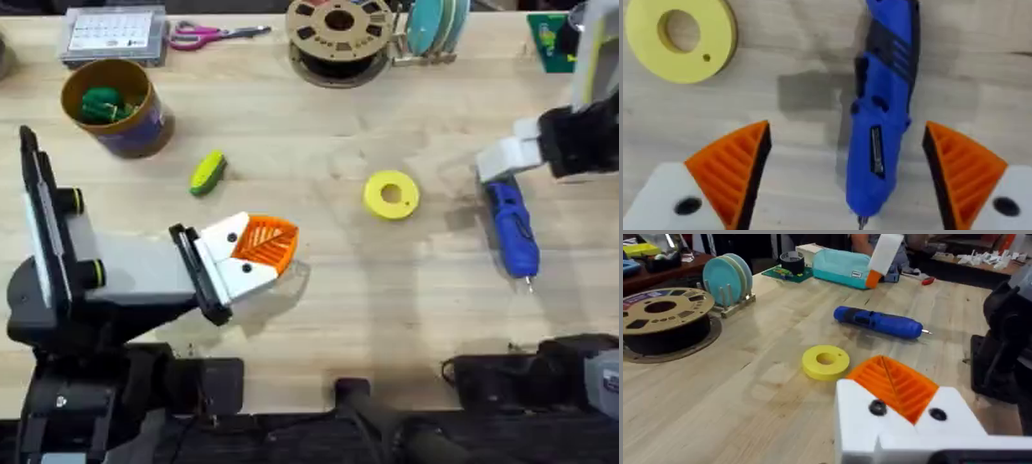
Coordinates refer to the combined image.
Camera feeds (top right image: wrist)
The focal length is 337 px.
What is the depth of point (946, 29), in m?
0.305
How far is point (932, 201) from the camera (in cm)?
36.2
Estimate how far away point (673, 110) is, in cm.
32.4
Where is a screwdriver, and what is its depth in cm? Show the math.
Position in the image: (882, 126)
Edge pixels: (851, 107), (910, 114)
Size in pixels = √((910 - 851)² + (114 - 107)²) = 59 px
Actual size ≈ 5.2 cm
Distance = focal length × actual size / size in pixels = 337 × 5.2 / 59 = 29.7 cm
